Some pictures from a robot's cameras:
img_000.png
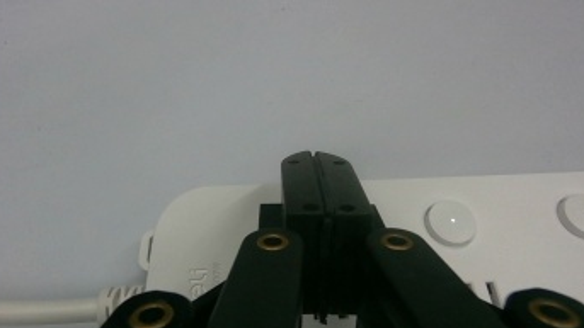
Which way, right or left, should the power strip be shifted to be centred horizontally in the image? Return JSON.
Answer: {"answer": "left"}
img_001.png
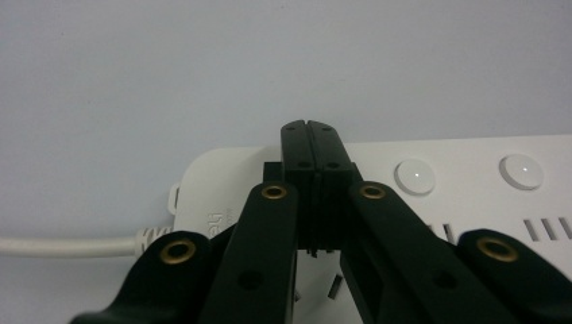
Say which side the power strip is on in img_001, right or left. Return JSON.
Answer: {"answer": "right"}
